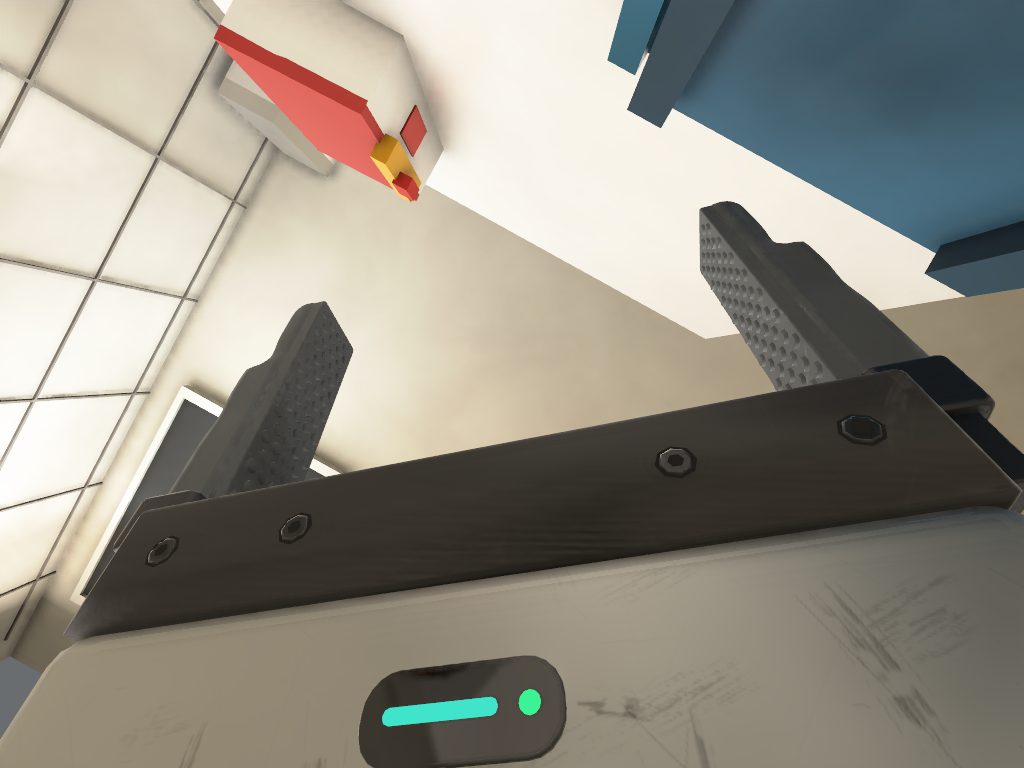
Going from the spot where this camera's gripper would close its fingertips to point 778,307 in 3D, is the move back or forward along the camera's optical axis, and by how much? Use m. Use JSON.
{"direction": "back", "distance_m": 0.053}

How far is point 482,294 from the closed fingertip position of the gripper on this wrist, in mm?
1369

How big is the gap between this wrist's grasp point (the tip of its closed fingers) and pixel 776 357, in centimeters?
7.7

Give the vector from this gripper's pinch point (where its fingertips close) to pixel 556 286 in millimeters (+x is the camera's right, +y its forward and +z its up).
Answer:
(134, 1339, 263)

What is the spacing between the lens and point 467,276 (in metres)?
1.494

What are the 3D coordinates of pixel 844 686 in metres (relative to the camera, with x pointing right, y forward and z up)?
(0.026, 0.039, -0.024)

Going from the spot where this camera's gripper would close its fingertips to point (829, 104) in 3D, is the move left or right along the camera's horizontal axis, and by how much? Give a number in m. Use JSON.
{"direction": "right", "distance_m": 0.081}

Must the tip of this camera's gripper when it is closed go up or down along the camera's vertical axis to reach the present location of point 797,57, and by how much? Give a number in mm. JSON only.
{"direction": "up", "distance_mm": 47}

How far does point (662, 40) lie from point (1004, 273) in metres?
0.112

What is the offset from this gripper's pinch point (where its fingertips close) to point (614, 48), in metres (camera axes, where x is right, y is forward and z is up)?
(0.047, 0.075, 0.122)

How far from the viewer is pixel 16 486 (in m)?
1.249

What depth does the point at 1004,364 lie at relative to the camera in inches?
57.83

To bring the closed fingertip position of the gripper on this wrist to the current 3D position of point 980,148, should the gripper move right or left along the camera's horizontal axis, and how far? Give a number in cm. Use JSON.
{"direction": "right", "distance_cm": 10.9}

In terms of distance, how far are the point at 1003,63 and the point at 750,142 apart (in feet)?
0.210

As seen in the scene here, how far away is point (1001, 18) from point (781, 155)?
0.064 metres

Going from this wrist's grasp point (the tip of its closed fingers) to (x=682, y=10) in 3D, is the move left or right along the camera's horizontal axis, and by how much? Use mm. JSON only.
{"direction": "right", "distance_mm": 38}

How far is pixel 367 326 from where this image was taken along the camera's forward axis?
1.505 meters

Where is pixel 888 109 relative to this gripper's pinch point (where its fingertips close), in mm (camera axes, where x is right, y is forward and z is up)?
(90, -32, 35)

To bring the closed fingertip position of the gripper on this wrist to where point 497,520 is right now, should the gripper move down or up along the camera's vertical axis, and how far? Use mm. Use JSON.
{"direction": "down", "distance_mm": 46}

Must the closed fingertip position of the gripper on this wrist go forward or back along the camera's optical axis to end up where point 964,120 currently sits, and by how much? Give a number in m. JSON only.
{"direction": "back", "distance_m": 0.039}
